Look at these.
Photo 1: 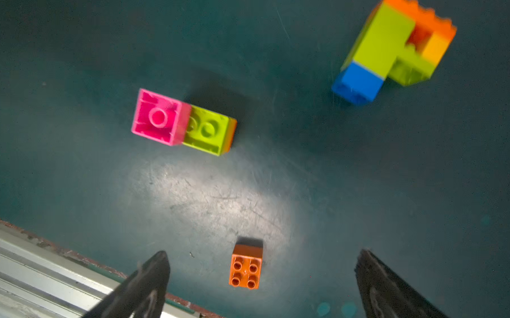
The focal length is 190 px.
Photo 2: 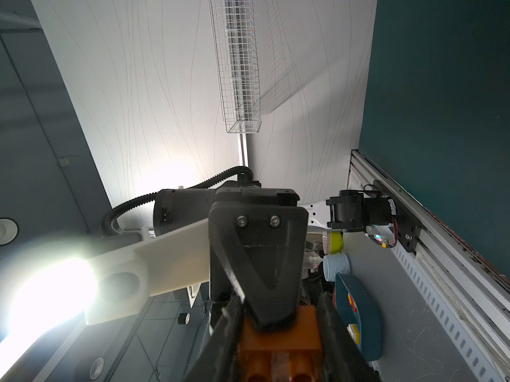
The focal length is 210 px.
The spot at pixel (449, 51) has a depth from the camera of 0.296 m.
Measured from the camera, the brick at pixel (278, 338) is 0.077 m away.
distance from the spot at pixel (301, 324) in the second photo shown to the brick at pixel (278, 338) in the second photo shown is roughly 0.013 m
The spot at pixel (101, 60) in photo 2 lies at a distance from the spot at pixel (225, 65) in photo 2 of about 0.363 m.
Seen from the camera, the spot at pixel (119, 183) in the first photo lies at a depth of 0.225 m.
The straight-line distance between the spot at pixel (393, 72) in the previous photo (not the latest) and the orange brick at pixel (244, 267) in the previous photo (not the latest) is 0.237 m.
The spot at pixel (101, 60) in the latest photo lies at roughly 0.662 m from the camera.
